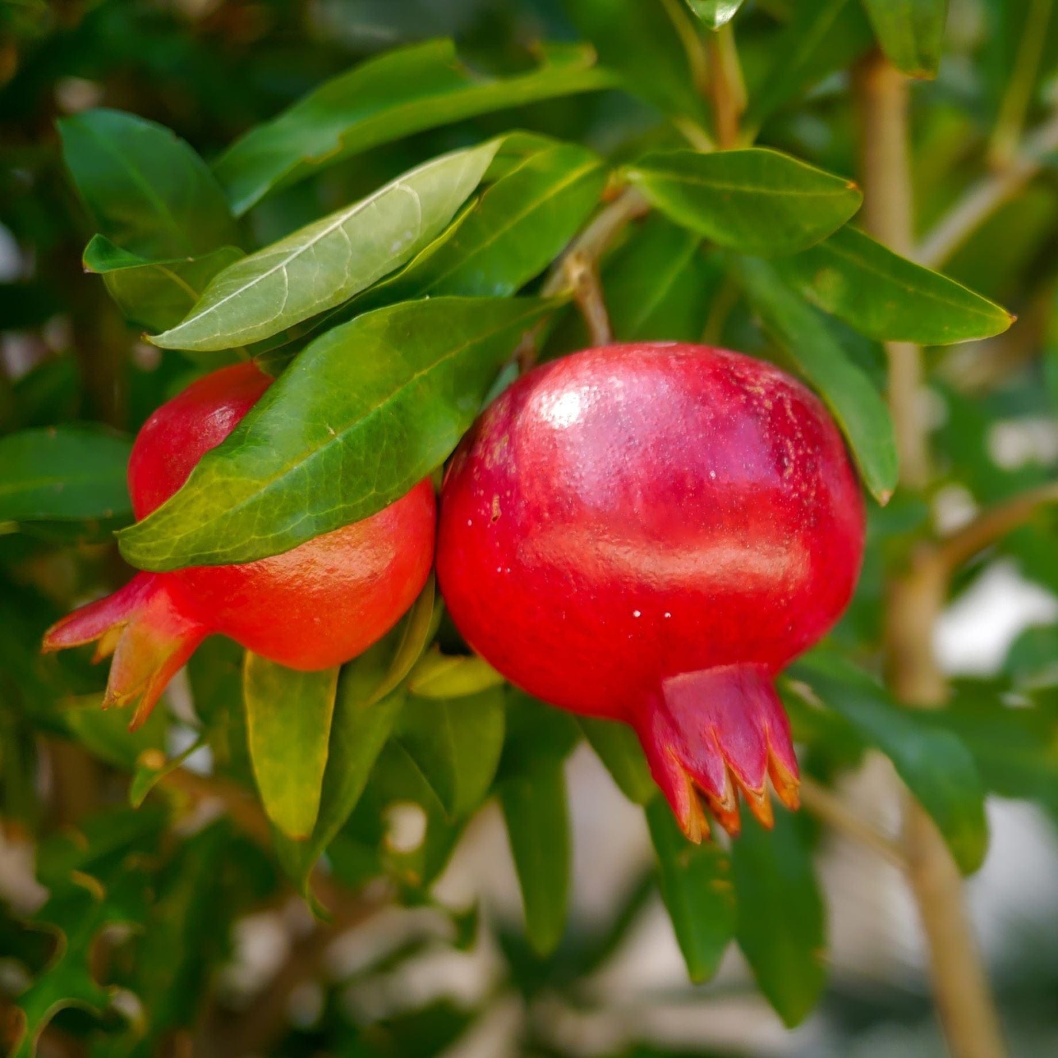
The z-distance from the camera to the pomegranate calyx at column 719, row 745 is 26 cm.
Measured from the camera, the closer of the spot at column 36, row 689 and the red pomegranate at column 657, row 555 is the red pomegranate at column 657, row 555.
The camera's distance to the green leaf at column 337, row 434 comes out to 25 cm.
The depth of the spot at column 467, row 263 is 28 cm.
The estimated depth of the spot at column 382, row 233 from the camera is 27 cm.
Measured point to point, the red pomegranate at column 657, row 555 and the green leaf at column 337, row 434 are 5 cm apart.
